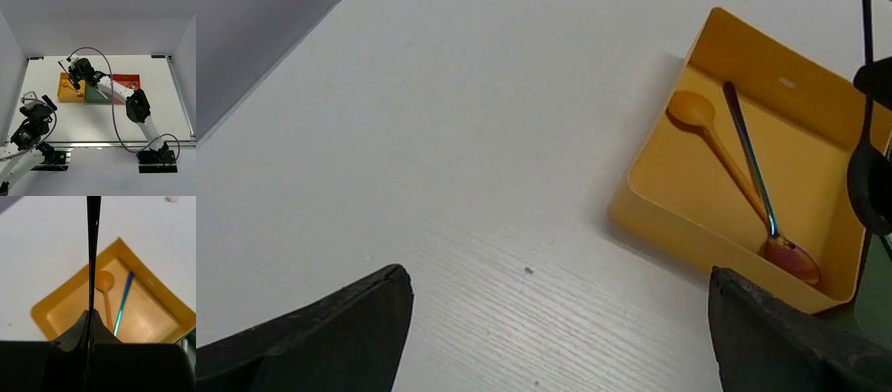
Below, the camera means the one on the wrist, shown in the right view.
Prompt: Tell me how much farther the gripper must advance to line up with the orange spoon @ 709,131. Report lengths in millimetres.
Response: roughly 276mm

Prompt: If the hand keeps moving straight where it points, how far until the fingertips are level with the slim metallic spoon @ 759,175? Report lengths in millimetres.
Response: roughly 244mm

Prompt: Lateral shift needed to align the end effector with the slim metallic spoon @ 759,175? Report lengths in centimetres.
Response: right: 16.3cm

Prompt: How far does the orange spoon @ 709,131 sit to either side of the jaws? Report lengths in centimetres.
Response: right: 12.1cm

